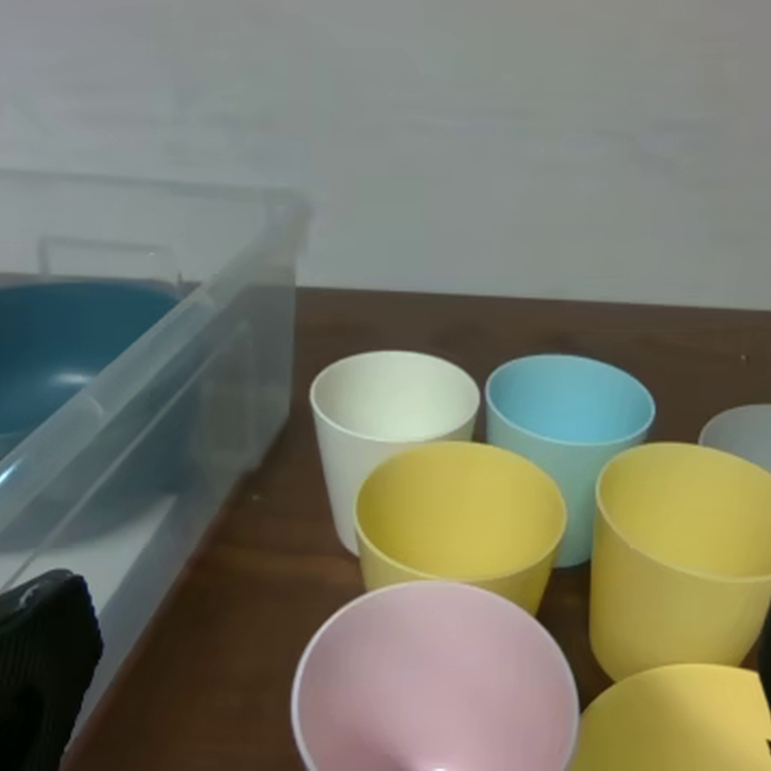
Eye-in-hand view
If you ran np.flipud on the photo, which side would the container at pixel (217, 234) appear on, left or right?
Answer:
Left.
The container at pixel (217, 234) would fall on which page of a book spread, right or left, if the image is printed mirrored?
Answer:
Right.
